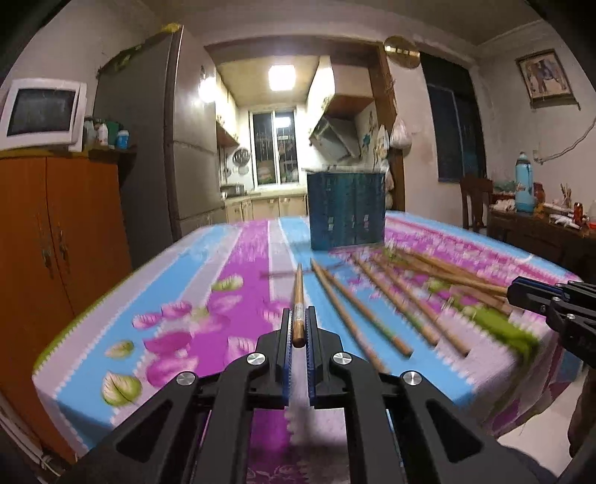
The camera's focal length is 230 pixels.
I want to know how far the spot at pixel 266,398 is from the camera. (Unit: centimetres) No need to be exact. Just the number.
7
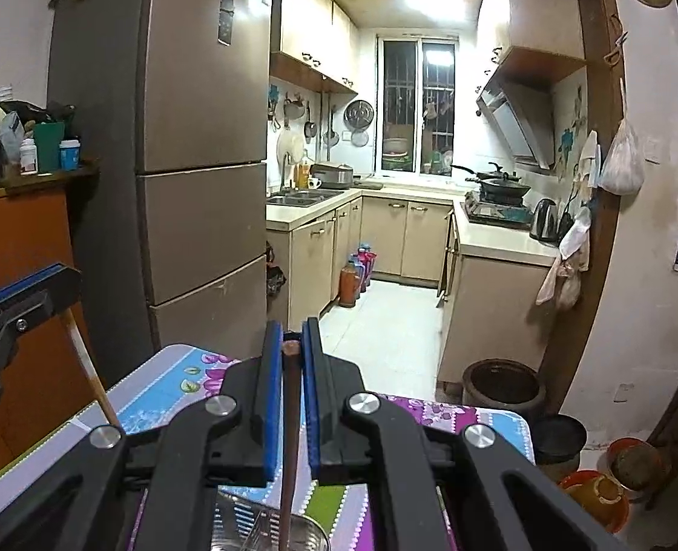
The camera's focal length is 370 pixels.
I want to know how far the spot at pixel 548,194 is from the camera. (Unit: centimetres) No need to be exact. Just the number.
182
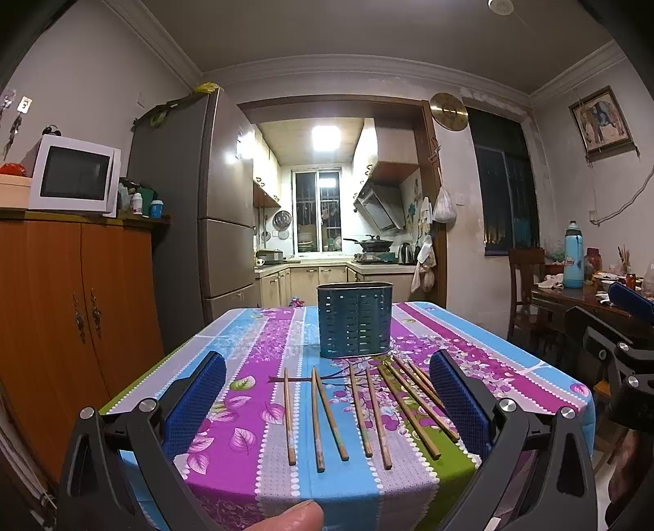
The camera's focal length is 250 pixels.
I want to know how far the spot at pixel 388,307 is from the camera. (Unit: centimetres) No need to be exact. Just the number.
48
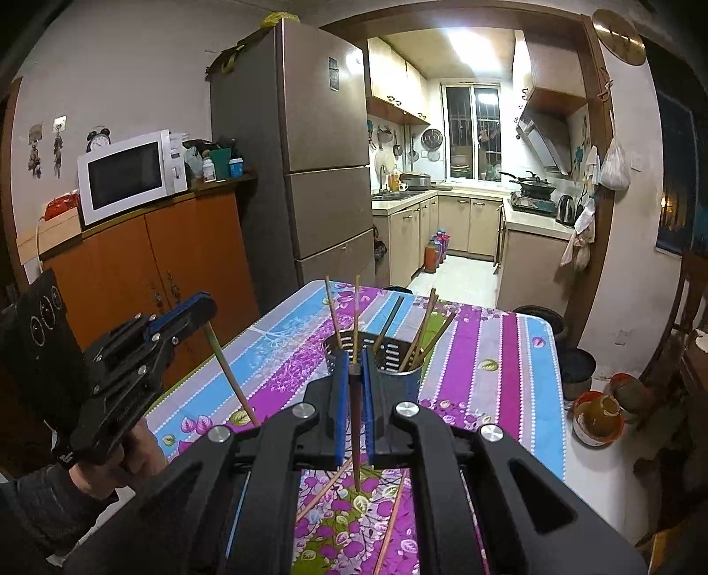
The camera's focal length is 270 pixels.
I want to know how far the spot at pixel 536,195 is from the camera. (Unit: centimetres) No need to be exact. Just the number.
171
